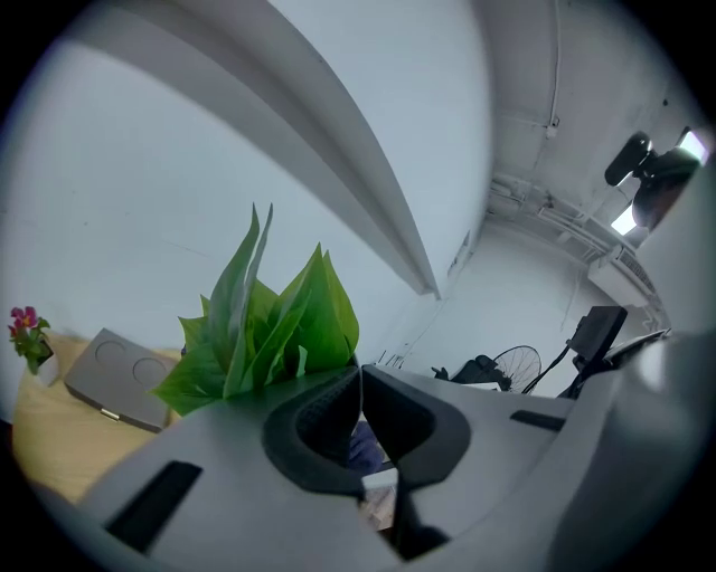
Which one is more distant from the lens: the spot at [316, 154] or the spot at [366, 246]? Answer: The spot at [366, 246].
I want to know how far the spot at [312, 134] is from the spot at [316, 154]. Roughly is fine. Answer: 6 cm.
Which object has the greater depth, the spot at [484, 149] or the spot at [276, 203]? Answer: The spot at [484, 149].
